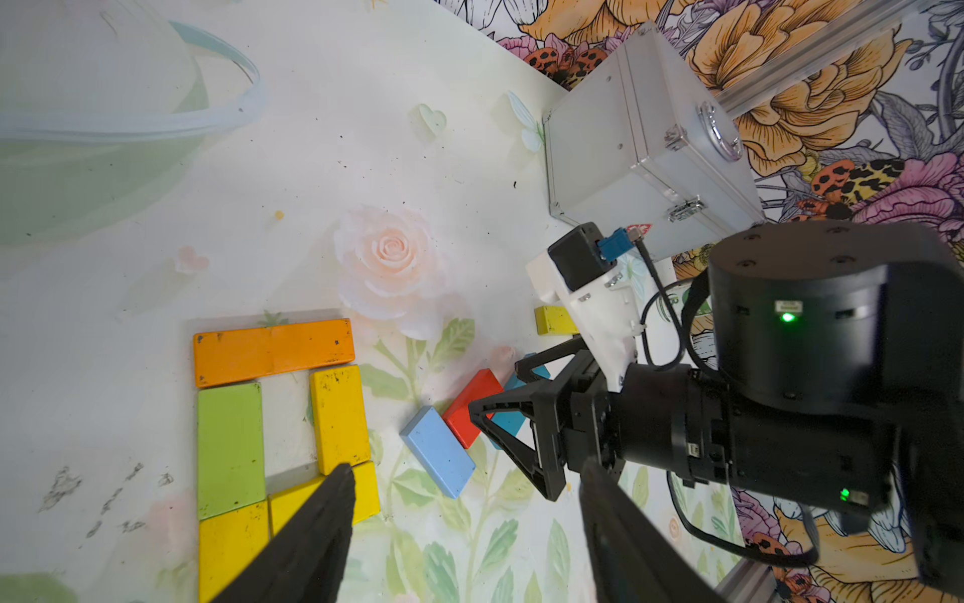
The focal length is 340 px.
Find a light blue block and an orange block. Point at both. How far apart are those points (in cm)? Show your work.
Light blue block: pixel (430, 440), depth ≈ 24.8 cm
Orange block: pixel (242, 355), depth ≈ 19.9 cm
Gap in the image plane ≈ 12.4 cm
Depth gap = 24.8 − 19.9 = 4.9 cm
Total distance = √(gap in the image plane² + depth gap²) = √(12.4² + 4.9²) = 13.3 cm
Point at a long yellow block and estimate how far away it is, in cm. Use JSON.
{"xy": [286, 501], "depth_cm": 19.2}
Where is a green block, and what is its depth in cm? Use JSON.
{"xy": [229, 407], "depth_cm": 18.9}
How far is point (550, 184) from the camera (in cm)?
45.7
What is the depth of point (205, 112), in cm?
23.5
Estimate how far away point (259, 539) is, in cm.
18.1
